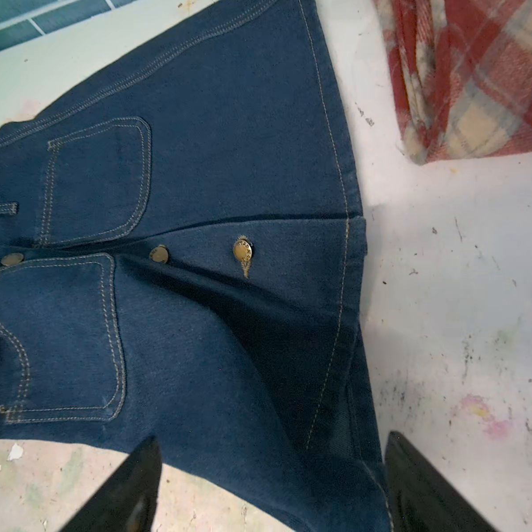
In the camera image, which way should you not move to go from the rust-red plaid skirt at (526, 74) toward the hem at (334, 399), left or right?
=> right
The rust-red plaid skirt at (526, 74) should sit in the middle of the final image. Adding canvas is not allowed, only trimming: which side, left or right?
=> left
